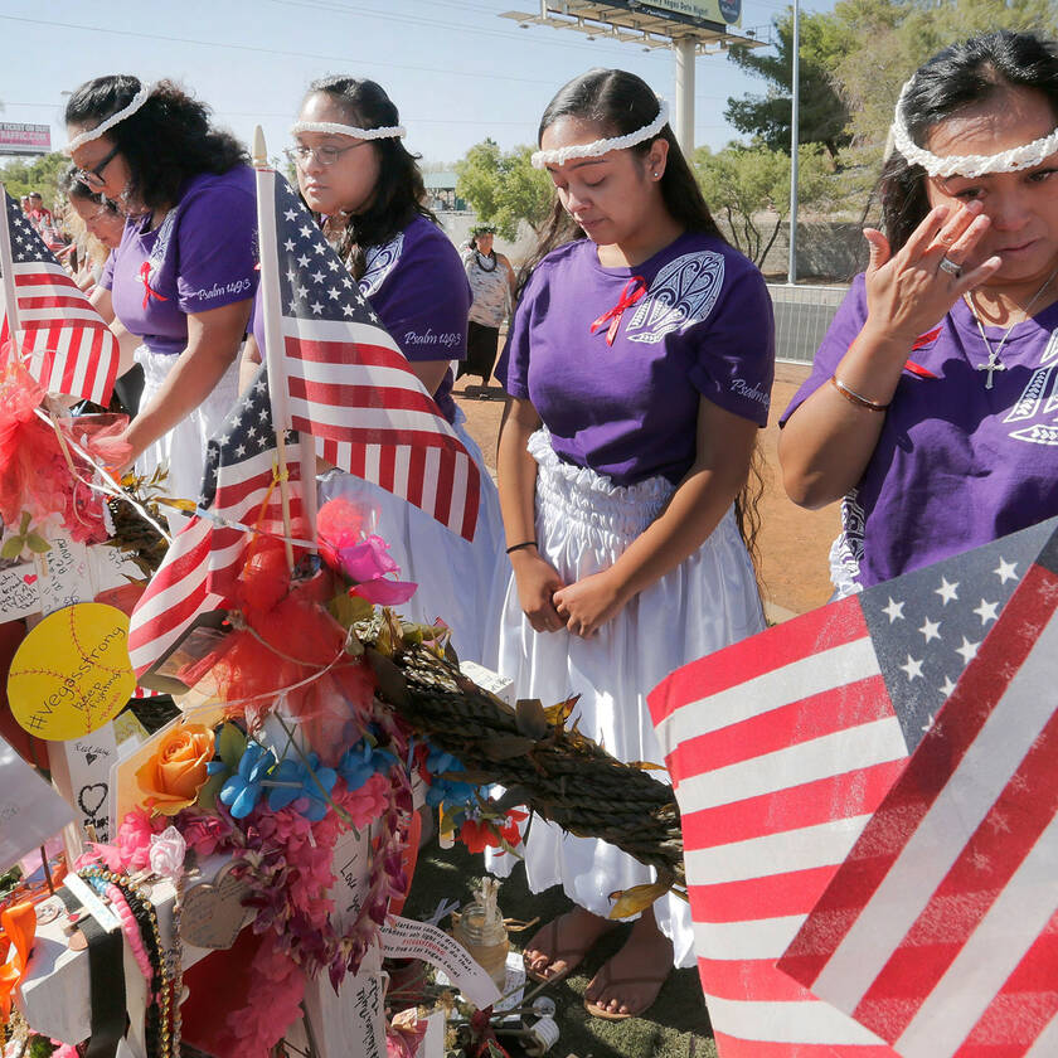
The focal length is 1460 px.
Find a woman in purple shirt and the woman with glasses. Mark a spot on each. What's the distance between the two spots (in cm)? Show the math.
Woman in purple shirt: pixel (626, 477), depth ≈ 213.5 cm
Woman with glasses: pixel (422, 330), depth ≈ 247.3 cm
Offset in the image plane ≈ 43.9 cm
Depth offset = 247.3 - 213.5 = 33.8 cm
Distance = √(offset in the image plane² + depth offset²) = √(43.9² + 33.8²) = 55.4 cm
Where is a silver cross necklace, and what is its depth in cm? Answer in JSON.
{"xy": [1008, 333], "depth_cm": 150.6}
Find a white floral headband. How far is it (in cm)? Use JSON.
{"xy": [988, 160], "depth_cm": 144.0}
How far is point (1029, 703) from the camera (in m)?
1.055
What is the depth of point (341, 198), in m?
2.515
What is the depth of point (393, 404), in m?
1.446
